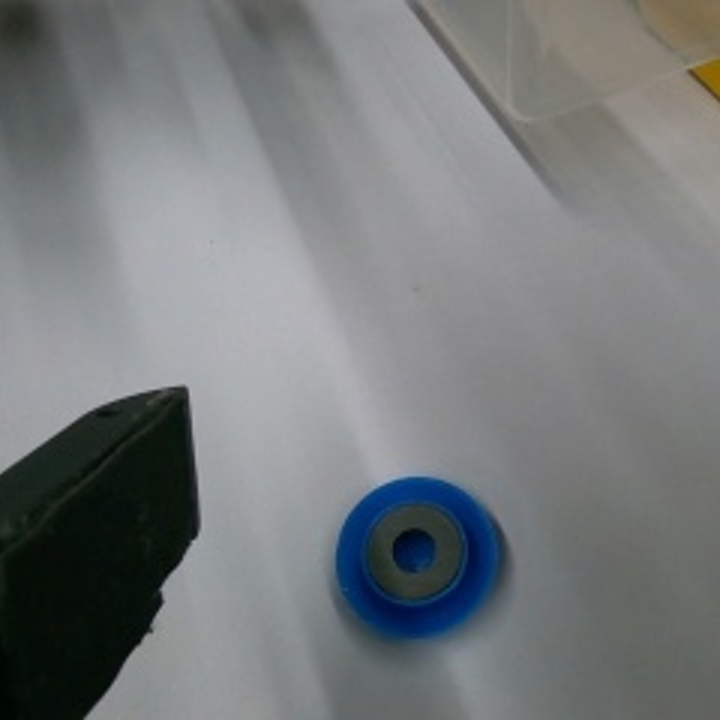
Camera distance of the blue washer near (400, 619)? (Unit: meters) About 0.114 meters
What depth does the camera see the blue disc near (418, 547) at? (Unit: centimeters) About 12.1 centimeters
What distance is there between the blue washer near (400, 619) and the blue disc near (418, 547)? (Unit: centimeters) About 1.3 centimeters
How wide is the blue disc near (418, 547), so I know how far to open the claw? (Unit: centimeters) About 3.0 centimeters
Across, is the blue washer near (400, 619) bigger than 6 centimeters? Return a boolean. False
